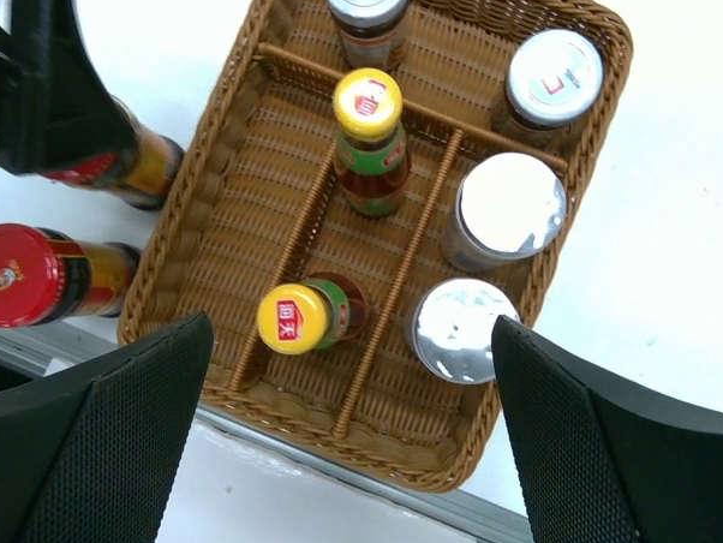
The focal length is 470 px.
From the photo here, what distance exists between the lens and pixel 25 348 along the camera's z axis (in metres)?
0.434

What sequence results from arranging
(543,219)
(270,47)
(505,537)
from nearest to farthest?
(543,219), (270,47), (505,537)

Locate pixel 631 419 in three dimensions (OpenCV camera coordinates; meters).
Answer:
(0.041, 0.023, 0.070)

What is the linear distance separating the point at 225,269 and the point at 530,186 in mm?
271

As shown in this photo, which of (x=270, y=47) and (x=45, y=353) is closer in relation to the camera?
(x=270, y=47)

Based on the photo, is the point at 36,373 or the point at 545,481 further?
the point at 36,373

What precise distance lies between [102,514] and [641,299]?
43.0 centimetres

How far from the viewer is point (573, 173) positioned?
0.351 meters

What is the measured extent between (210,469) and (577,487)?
1.282 feet

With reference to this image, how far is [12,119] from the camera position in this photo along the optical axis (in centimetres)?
21.1

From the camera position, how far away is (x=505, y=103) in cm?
34.5

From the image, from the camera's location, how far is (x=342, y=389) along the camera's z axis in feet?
1.331

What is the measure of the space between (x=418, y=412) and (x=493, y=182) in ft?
0.731

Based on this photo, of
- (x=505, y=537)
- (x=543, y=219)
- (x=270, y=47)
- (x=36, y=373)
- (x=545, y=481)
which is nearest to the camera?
(x=545, y=481)

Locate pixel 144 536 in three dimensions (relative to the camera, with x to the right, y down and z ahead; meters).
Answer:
(-0.050, 0.061, 0.108)

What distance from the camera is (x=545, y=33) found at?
0.313 m

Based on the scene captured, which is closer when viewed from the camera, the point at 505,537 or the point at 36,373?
the point at 505,537

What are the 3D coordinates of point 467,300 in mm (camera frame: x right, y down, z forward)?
(58, 16, 255)

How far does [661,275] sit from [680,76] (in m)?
0.179

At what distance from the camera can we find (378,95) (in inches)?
8.78

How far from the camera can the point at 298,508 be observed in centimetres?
40.6

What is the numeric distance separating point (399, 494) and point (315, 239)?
0.234 m

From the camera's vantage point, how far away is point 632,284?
1.325 feet
